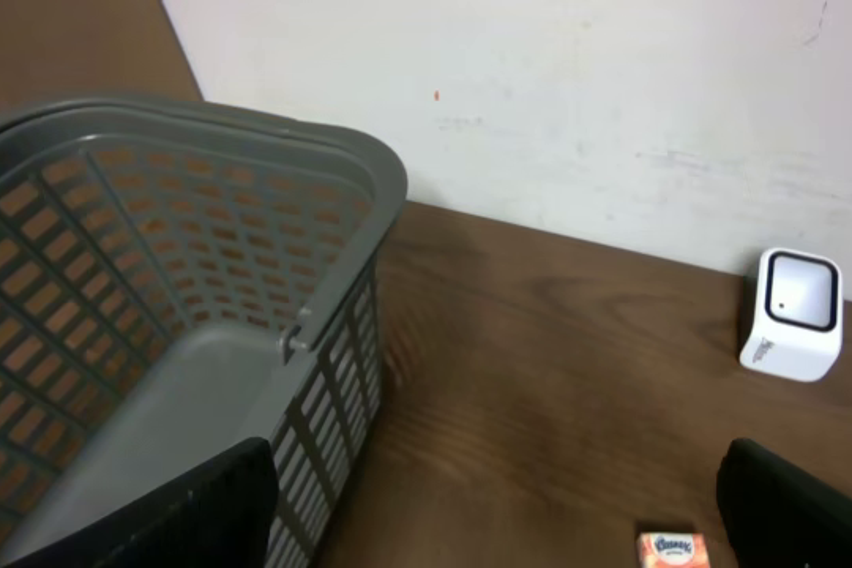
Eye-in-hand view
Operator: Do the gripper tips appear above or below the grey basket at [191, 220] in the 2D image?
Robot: below
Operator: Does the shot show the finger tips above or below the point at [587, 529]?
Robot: above
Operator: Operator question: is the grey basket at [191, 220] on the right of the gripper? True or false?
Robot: false
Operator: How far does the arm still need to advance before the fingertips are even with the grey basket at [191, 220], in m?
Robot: 0.355 metres
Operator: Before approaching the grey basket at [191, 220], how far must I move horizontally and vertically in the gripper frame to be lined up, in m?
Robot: left: 0.266 metres / down: 0.073 metres
